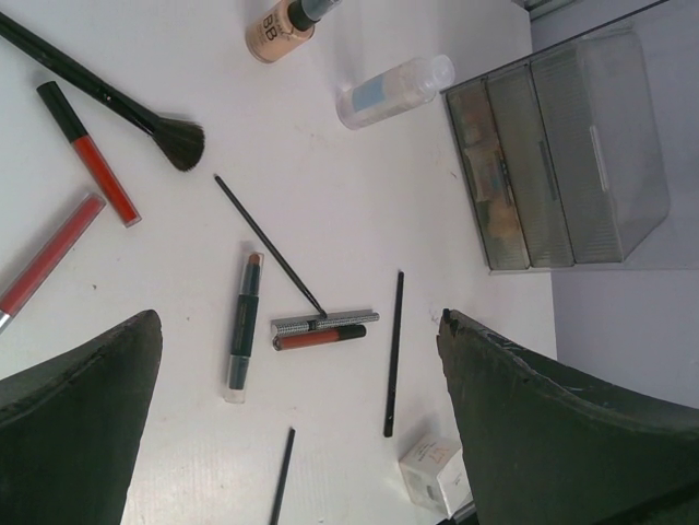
Depth of the dark pen at (245, 323) from the viewer?
=> approx. 37.8 centimeters
Is the dark pen at (245, 323) sitting left or right of the fingertips?
=> left
